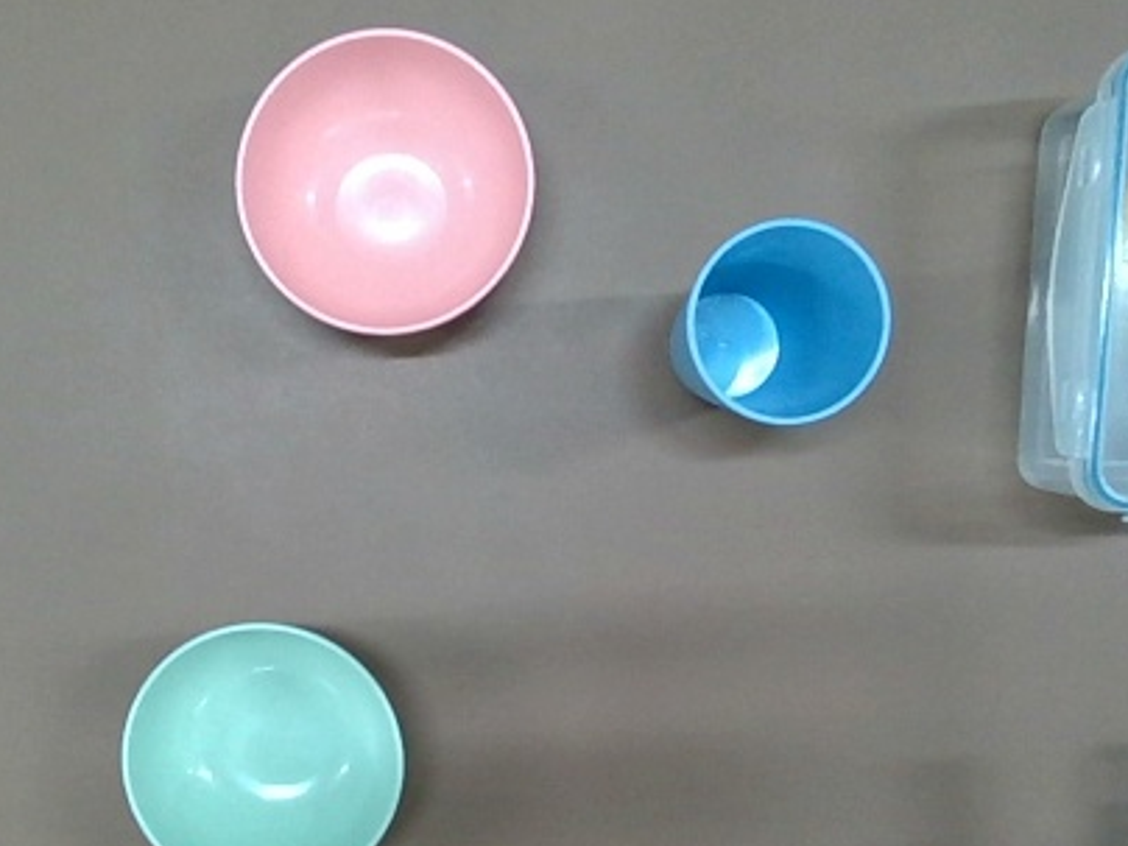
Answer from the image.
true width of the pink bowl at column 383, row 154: 13.5 cm.
